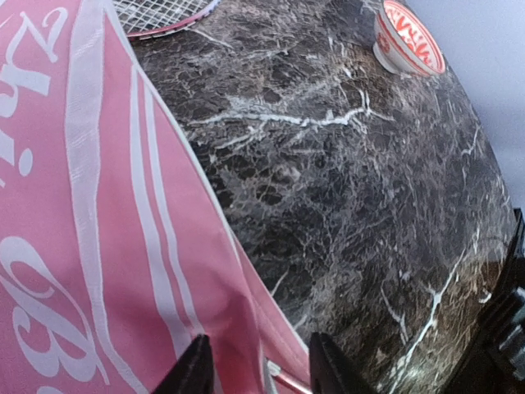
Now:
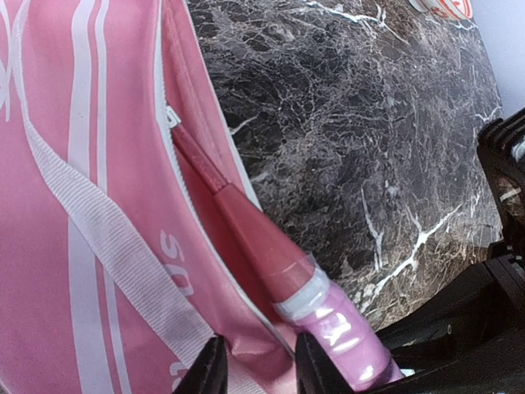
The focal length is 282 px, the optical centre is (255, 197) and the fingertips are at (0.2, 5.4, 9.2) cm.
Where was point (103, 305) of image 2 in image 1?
out of view
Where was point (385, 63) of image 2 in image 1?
[379, 156]
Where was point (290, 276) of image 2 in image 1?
out of view
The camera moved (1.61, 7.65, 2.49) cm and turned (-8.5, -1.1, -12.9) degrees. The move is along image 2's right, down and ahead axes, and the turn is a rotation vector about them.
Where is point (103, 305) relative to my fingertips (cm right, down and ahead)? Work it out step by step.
Same point in image 1: out of view, so can't triangulate
Depth ≈ 12.5 cm
Right of the camera ≈ -7.9 cm
Down from the camera ≈ 5.6 cm
From the fingertips = (right, down, depth) - fingertips = (-7.9, 5.6, 12.5) - (0.2, 5.4, 9.2) = (-8.1, 0.2, 3.3) cm
Between the fingers? no
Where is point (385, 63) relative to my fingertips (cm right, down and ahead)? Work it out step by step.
Same point in image 1: (379, 156)
Lens distortion: too large to triangulate
Depth ≈ 22.4 cm
Right of the camera ≈ 12.1 cm
Down from the camera ≈ -12.5 cm
From the fingertips = (right, down, depth) - fingertips = (12.1, -12.5, 22.4) - (0.2, 5.4, 9.2) = (11.9, -17.9, 13.2) cm
Between the fingers? no
